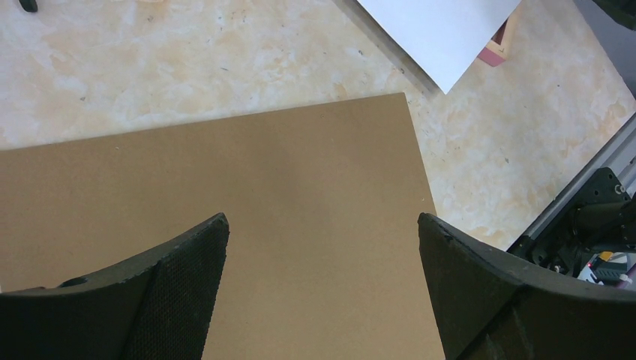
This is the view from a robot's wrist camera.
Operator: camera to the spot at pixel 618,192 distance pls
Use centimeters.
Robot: 45.8
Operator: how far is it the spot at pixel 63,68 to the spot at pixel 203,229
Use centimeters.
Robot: 28.1
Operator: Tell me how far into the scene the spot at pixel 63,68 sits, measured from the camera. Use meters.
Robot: 0.289
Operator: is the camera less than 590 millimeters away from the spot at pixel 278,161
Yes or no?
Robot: Yes
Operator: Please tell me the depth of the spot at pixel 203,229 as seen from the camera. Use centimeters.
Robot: 11.9
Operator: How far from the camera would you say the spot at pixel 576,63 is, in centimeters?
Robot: 48.4
